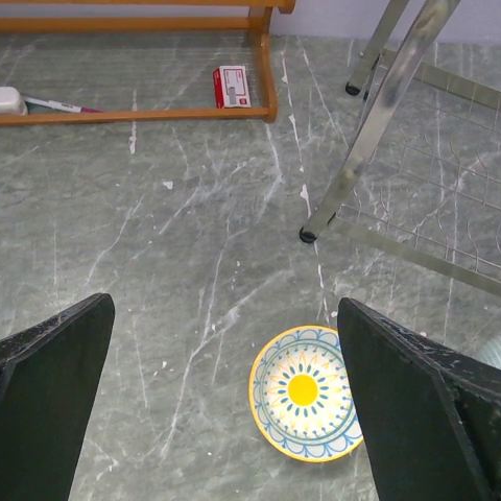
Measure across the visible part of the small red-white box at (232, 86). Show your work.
True size ≈ 4.5 cm
Edges: (215, 88), (247, 85)
Size in pixels = √((247 − 215)² + (88 − 85)²) = 32 px
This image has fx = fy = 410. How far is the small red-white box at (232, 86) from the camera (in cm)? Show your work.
Distance from the camera = focal length × true size ÷ size in pixels = 410 × 4.5 ÷ 32 = 57.7 cm
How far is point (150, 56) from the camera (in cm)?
59.2
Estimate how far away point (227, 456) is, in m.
0.418
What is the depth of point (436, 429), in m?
0.082
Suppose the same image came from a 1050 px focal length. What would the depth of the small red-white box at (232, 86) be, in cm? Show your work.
Distance from the camera = focal length × true size ÷ size in pixels = 1050 × 4.5 ÷ 32 = 147.7 cm
